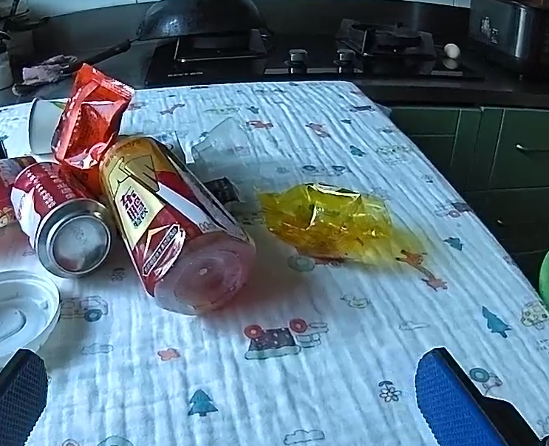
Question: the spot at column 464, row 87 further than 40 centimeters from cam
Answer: Yes

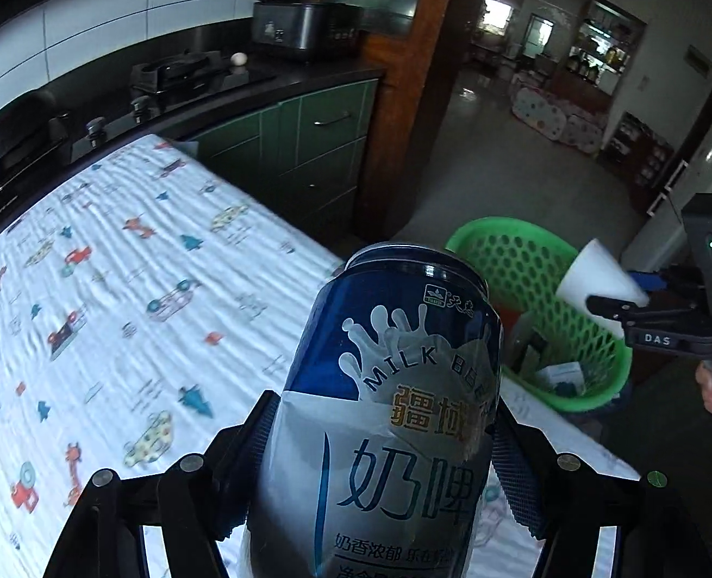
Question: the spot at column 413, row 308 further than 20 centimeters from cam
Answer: No

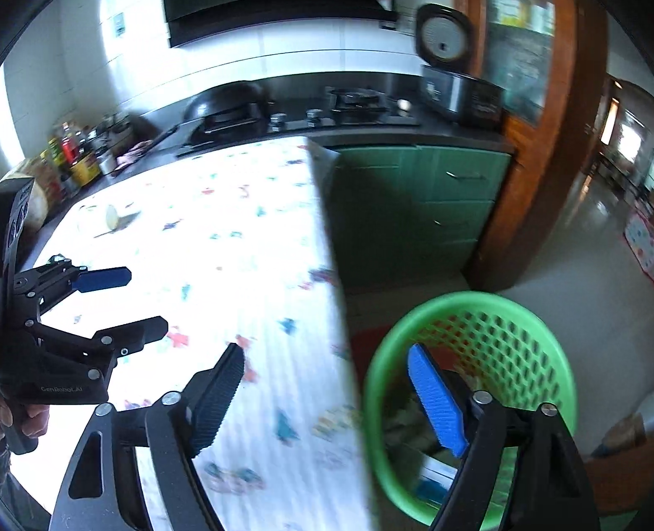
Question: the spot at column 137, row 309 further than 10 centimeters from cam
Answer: Yes

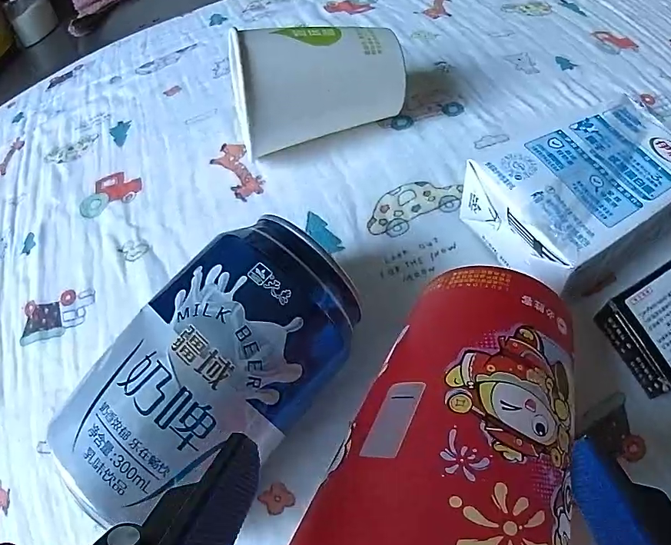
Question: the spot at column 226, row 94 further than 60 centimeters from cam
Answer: No

